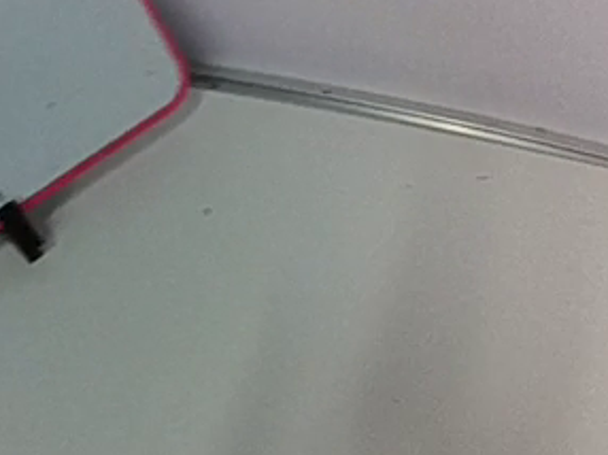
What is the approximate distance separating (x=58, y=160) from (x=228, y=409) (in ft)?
0.584

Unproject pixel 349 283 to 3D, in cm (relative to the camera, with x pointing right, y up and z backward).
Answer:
(2.5, -3.1, -40.5)

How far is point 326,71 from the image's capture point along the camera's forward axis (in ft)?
1.684

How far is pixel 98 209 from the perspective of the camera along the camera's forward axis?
0.435 metres

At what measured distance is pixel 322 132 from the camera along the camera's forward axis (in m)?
0.472

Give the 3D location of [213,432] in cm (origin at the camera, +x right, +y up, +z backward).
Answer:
(-4.3, -10.2, -35.3)

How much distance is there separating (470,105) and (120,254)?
259mm

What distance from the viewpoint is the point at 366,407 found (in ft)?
1.189

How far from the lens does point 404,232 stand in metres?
0.426

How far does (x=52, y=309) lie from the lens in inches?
15.46

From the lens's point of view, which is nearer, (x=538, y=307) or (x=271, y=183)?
(x=538, y=307)

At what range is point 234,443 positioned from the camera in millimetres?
350

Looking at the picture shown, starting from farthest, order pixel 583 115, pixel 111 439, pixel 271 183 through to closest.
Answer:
pixel 583 115, pixel 271 183, pixel 111 439

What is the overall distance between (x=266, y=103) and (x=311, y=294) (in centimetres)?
15.2

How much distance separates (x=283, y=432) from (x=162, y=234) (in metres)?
0.141

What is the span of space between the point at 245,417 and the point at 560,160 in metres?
0.259

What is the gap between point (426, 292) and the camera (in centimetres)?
40.1

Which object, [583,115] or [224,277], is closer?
[224,277]

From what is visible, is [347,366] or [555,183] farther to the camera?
[555,183]

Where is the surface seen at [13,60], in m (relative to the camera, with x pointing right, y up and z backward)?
(-0.165, 0.098, -0.392)

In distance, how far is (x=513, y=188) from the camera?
446 millimetres

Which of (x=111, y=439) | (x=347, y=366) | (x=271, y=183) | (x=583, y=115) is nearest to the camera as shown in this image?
(x=111, y=439)

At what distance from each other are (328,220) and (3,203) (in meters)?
0.190
